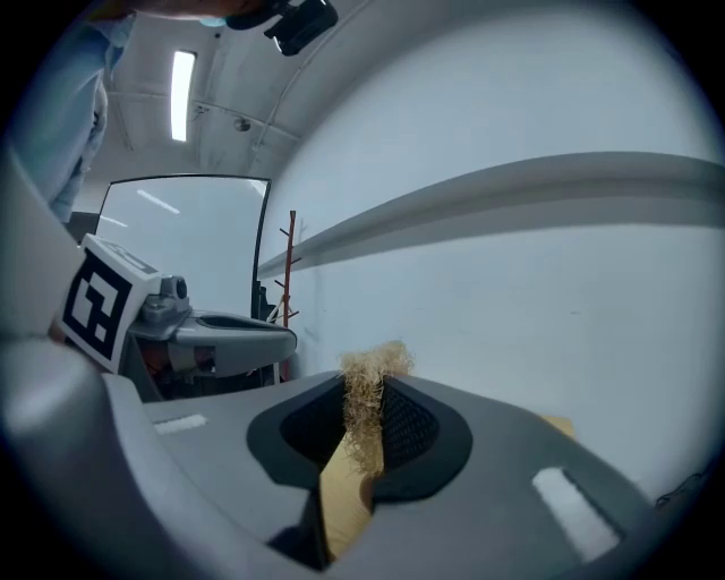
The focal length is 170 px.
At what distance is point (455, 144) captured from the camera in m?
0.41

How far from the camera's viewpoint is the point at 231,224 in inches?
27.08

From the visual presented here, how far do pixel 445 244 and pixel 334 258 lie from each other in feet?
2.30

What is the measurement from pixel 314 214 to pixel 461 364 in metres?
1.12

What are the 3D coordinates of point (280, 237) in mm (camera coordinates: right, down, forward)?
(-829, -499, 1540)

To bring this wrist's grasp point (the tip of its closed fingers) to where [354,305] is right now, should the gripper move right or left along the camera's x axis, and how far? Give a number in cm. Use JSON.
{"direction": "left", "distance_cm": 5.3}

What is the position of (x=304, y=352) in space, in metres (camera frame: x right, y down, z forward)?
(-0.508, 0.540, 1.333)

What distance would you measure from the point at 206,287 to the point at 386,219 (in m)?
0.92

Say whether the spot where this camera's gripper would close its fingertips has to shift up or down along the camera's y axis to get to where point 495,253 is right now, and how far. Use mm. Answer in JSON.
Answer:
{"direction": "up", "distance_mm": 166}

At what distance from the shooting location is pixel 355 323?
0.91 meters

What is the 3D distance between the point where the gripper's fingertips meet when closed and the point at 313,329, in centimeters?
121.5

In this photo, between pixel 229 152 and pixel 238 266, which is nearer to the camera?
pixel 238 266

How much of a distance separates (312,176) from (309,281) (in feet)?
2.72

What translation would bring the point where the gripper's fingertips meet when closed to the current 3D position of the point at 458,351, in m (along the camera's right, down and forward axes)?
(0.332, 0.169, 0.427)

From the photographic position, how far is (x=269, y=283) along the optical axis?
83.61 inches

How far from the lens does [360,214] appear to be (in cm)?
72.6

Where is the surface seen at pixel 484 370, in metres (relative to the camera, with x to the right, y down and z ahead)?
(0.390, 0.271, 0.461)

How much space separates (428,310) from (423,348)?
150 mm

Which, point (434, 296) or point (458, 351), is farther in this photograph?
point (434, 296)

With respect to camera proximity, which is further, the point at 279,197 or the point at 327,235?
the point at 279,197

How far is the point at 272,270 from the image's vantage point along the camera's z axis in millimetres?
2063

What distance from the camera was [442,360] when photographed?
1.873ft

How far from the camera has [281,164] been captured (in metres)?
2.05

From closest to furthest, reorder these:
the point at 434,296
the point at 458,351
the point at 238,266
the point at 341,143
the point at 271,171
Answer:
the point at 458,351 → the point at 434,296 → the point at 238,266 → the point at 341,143 → the point at 271,171

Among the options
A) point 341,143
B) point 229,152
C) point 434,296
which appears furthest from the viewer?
point 229,152

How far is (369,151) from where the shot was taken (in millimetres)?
704

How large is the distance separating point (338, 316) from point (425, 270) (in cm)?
60.1
